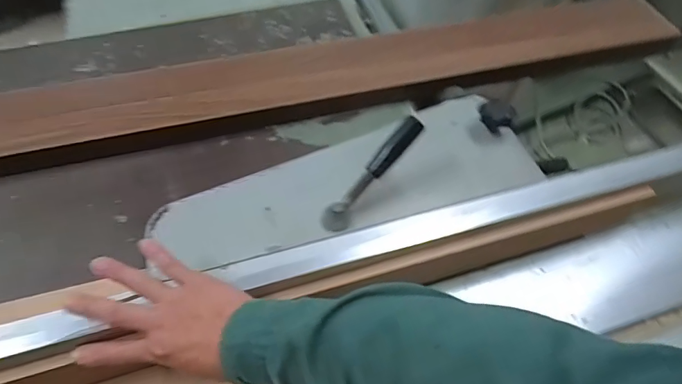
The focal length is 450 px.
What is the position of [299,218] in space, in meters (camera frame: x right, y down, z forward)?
(-0.047, 0.031, 0.513)

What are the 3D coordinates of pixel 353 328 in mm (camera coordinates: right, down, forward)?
(8, 87, 286)

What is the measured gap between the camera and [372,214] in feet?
1.744

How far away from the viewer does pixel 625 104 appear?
1858 millimetres

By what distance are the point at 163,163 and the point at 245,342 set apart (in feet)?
1.214

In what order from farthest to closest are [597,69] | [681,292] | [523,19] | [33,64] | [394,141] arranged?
1. [597,69]
2. [523,19]
3. [33,64]
4. [681,292]
5. [394,141]

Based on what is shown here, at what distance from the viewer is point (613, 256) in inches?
22.14

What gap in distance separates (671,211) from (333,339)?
21.73 inches

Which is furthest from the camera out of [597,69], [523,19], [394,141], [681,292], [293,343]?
[597,69]

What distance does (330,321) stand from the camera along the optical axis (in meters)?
0.301

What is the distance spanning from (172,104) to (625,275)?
26.18 inches

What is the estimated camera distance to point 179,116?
2.220ft

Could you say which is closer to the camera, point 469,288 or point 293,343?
point 293,343

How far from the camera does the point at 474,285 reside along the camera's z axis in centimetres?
53.5

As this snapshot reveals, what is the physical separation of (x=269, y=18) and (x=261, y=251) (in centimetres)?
50.3

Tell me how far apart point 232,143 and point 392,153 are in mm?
264

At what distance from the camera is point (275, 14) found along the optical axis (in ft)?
2.682

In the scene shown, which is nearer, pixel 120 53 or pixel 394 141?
pixel 394 141

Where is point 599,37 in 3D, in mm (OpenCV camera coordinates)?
(676, -403, 1172)

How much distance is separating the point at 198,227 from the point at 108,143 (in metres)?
0.257

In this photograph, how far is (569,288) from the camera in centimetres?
53.8

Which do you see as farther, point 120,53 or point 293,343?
point 120,53

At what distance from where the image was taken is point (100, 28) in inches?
30.44
